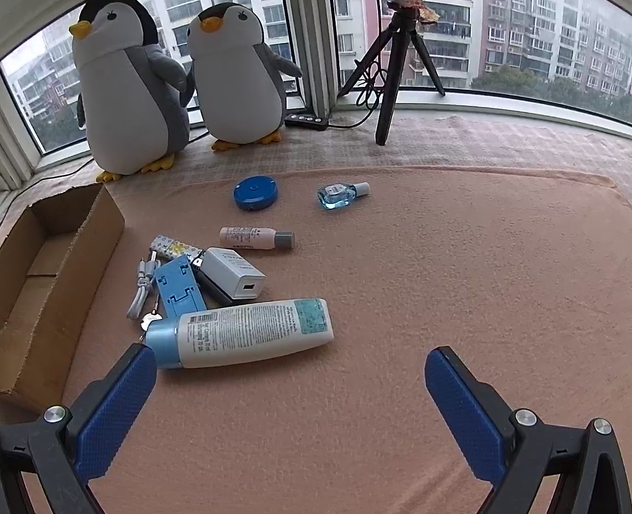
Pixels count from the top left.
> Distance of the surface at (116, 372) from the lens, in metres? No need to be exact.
0.08 m.
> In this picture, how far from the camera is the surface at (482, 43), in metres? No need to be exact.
0.41 m.
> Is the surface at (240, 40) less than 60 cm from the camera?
Yes.
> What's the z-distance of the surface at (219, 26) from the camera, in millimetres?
308 mm.
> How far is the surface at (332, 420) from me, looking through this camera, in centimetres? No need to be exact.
20 cm.
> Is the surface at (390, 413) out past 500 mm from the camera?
No.
